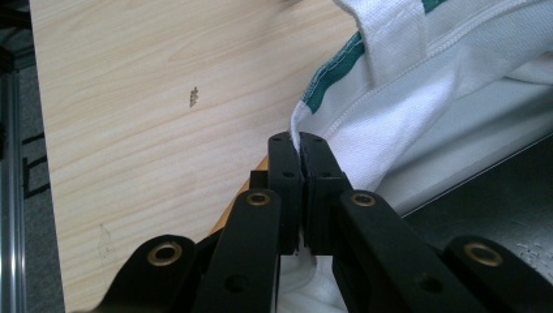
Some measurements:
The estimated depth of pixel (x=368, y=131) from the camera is 0.132 m.
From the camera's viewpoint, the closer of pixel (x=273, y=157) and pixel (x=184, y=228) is pixel (x=273, y=157).
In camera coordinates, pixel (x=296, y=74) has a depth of 0.200 m.
